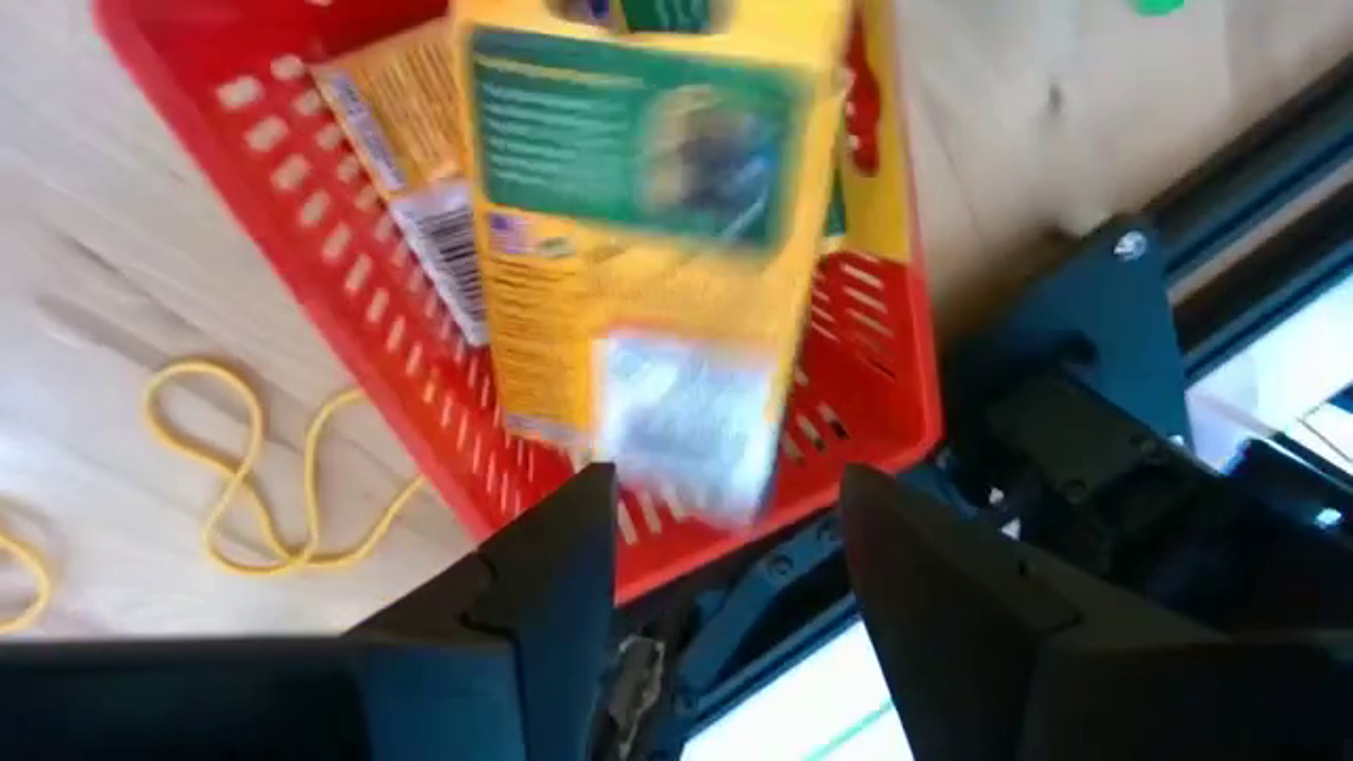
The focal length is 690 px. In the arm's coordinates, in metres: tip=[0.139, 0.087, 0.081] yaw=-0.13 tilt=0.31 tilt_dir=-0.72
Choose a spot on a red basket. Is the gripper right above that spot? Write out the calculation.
Red basket: at (218, 53)
Where the gripper would land: (620, 269)
Offset right in the image ~ -0.070 m
Offset up in the image ~ 0.060 m
Image right, in the arm's axes = (cos(yaw), sin(yaw)) = (cos(-0.13), sin(-0.13)) = (0.992, -0.130)
Image up, in the arm's axes = (-sin(yaw), cos(yaw)) = (0.130, 0.992)
Move = offset right * image right + offset up * image up = -0.070 * (0.992, -0.130) + 0.060 * (0.130, 0.992) = (-0.062, 0.069) m
New position = tip + move = (0.139, 0.087) + (-0.062, 0.069) = (0.077, 0.156) m
Distance to move = sqrt((-0.062)**2 + 0.069**2) = 0.093 m
Lined up (within 0.02 m)? 0.093 >= 0.02, so no
